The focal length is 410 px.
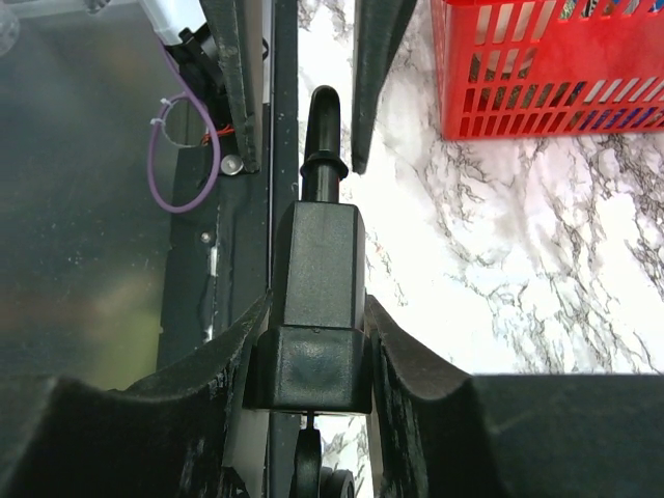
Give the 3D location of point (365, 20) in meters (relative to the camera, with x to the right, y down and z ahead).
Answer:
(0.009, -0.065, 0.114)

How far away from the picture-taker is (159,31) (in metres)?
0.409

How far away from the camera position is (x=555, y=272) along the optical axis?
43.3cm

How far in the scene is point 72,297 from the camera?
1.607ft

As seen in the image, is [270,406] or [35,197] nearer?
[270,406]

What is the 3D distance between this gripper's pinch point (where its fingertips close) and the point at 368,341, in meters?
0.046

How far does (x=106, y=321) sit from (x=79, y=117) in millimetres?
321

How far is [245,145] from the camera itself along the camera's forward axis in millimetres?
133

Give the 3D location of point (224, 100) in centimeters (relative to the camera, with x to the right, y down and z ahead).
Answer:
(-13.3, -18.3, 49.1)

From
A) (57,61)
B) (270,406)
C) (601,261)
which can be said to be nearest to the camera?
(270,406)

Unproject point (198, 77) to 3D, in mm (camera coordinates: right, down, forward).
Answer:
(-147, -188, 438)

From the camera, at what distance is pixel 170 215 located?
1.688ft

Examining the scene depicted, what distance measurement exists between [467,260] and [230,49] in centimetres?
38.3

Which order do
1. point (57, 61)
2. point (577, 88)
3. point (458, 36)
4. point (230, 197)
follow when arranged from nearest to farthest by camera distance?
point (458, 36) < point (577, 88) < point (230, 197) < point (57, 61)

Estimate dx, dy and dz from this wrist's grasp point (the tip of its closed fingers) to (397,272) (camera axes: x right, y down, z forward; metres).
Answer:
(0.076, 0.004, 0.305)

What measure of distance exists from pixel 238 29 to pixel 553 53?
33.6 centimetres

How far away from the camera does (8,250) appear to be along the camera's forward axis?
1.720ft

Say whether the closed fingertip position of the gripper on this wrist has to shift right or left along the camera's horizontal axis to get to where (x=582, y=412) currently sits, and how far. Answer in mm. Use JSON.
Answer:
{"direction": "right", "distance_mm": 26}

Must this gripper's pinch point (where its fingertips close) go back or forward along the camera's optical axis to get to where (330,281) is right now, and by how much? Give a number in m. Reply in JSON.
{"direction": "back", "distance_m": 0.054}

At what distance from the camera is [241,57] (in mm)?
117

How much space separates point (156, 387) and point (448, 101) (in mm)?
420

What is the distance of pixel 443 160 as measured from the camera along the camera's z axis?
497 millimetres

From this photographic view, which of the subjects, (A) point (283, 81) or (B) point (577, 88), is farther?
(A) point (283, 81)

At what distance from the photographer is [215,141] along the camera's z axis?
49.8 cm

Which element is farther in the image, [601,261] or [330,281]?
[601,261]

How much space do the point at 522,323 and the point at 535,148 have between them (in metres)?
0.215

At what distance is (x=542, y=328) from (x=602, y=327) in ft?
0.193
